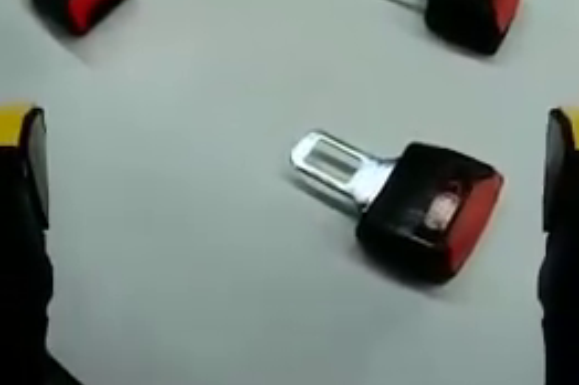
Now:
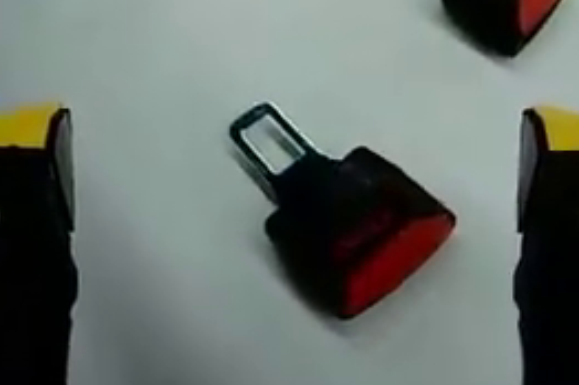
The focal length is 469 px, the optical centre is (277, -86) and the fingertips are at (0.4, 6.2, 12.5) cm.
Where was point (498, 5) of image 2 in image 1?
[478, 18]
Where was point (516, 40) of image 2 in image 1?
[495, 43]
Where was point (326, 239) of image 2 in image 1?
[405, 224]
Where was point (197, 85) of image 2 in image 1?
[235, 129]
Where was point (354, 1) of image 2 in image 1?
[351, 34]
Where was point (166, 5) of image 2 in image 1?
[178, 65]
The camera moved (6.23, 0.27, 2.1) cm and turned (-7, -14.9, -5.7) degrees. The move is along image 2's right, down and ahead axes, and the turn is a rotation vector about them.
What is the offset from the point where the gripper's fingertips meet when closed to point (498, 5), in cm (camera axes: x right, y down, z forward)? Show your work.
Same point in image 1: (478, 18)
Lens distortion: significant, but it mostly cancels in the depth
With the camera's turn undone = (478, 18) rotated by (7, 14.9, 5.7) degrees = (626, -1)
Parallax in x = 626 − 498 = 128 px
Pixels from centre = 626 − 277 = 349 px
Depth = (focal length × move right − pixels from centre × move ahead) ÷ parallax = (469 × 6.23 − 349 × 2.1) ÷ 128 = (2921.87 − 732.9) ÷ 128 = 2188.97 ÷ 128 = 17.1 cm
Right of the camera ≈ 8.9 cm
Down from the camera ≈ 3.7 cm
From the fingertips = (right, down, depth) − fingertips = (8.9, 3.7, 17.1) − (0.4, 6.2, 12.5) = (8.5, -2.5, 4.6) cm
Would the fingertips close on that exact spot? no
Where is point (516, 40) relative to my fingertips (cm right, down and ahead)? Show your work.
Same point in image 1: (495, 43)
Lens distortion: significant, but it mostly cancels in the depth
With the camera's turn undone = (495, 43) rotated by (7, 14.9, 5.7) degrees = (643, 30)
Parallax in x = 643 − 516 = 127 px
Pixels from centre = 643 − 277 = 366 px
Depth = (focal length × move right − pixels from centre × move ahead) ÷ parallax = (469 × 6.23 − 366 × 2.1) ÷ 127 = (2921.87 − 768.6) ÷ 127 = 2153.27 ÷ 127 = 17.0 cm
Right of the camera ≈ 9.9 cm
Down from the camera ≈ 5.2 cm
From the fingertips = (right, down, depth) − fingertips = (9.9, 5.2, 17.0) − (0.4, 6.2, 12.5) = (9.5, -1.0, 4.5) cm
Would the fingertips close on that exact spot? no
